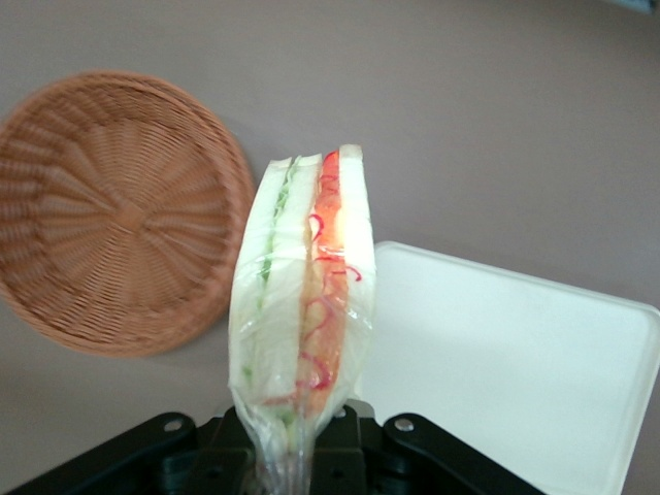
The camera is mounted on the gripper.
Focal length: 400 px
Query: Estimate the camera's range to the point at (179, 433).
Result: about 10.6 cm
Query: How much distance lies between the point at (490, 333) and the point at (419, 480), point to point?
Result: about 41.3 cm
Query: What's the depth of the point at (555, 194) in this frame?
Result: about 47.1 cm
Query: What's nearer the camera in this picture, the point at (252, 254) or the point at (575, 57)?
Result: the point at (252, 254)
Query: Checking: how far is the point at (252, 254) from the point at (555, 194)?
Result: about 44.0 cm
